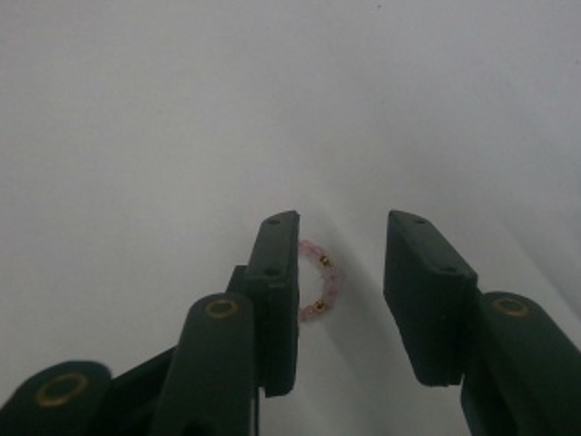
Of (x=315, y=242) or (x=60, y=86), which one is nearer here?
(x=315, y=242)

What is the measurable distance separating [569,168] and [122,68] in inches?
6.43

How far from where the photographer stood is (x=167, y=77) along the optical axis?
148mm

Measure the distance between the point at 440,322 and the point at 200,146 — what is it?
101 mm

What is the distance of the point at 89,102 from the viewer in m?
0.148

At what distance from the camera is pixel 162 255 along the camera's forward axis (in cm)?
13.2

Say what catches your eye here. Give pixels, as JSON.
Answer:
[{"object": "ring", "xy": [322, 280]}]

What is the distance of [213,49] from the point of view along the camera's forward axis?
0.150 m

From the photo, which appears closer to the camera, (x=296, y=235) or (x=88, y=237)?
(x=296, y=235)

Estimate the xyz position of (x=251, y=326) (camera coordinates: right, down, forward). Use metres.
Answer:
(-0.006, 0.018, 0.065)

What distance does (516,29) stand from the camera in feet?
0.466

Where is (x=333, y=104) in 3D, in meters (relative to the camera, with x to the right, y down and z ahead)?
(0.015, -0.040, 0.140)

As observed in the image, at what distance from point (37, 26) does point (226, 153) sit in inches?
3.81

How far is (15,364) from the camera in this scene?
12.8 centimetres

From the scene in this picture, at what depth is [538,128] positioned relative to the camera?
0.133 m

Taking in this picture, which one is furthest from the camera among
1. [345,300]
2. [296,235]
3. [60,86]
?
[60,86]

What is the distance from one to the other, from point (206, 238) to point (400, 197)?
0.217 ft

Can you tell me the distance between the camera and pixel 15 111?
150mm
